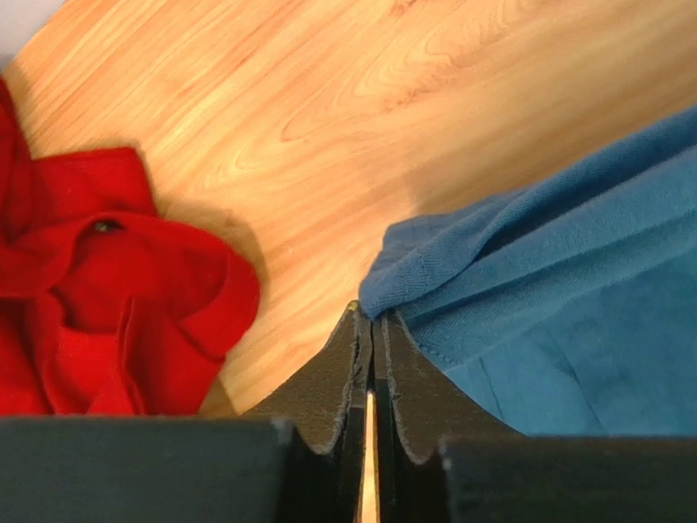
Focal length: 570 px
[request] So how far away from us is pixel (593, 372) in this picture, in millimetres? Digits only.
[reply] 244
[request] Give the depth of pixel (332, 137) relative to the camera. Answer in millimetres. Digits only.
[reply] 287
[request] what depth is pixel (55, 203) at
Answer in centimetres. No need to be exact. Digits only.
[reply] 36
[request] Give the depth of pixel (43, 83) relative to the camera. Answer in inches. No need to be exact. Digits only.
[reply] 14
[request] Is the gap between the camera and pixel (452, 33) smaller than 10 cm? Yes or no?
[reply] no
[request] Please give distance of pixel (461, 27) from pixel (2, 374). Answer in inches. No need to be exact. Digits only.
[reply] 12
